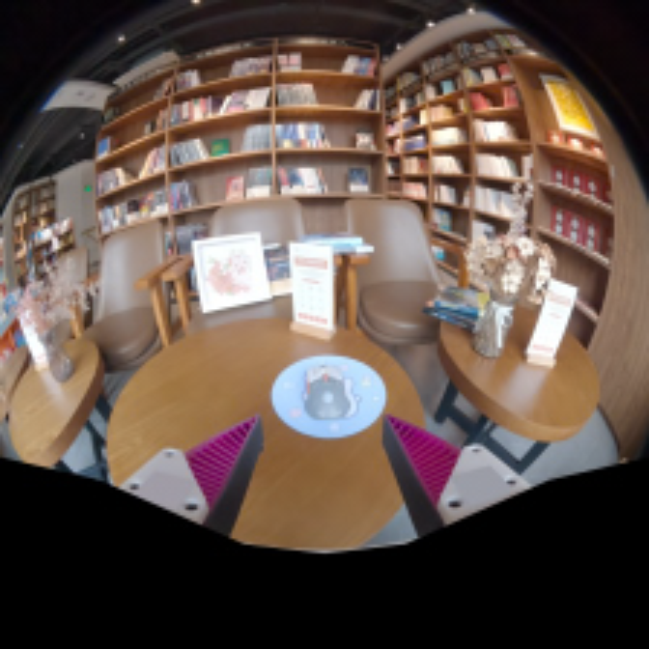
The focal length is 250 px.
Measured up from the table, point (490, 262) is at 8.9 inches.
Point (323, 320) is 1.5 inches above the table.
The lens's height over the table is 12.8 inches.
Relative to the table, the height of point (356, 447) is 0.0 inches.
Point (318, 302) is 3.2 inches above the table.
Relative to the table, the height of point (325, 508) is 0.0 inches.
